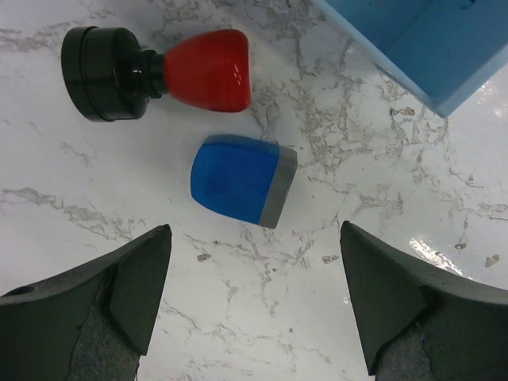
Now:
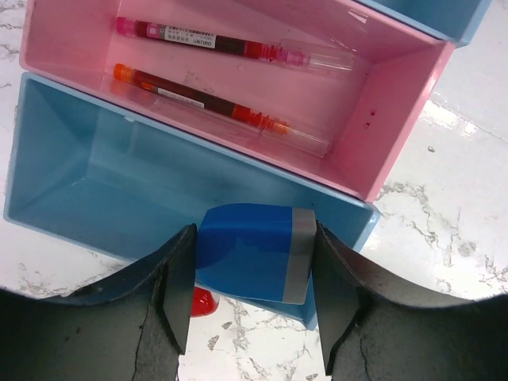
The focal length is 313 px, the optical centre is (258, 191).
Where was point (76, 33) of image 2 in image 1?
out of view
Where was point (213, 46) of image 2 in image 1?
out of view
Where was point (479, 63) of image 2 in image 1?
out of view
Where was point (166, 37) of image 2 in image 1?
out of view
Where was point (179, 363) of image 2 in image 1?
on the gripper
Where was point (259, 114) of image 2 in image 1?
out of view
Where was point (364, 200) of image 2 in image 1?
moved
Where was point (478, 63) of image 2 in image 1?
out of view
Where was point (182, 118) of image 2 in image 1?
out of view
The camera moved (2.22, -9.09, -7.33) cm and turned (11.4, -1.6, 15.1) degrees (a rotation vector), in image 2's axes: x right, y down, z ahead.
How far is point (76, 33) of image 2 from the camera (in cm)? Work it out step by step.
Match in image 1: out of view, so can't triangulate
Estimated depth ≈ 15.5 cm
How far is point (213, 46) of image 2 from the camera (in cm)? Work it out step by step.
Match in image 1: out of view, so can't triangulate
Estimated depth ≈ 18.5 cm
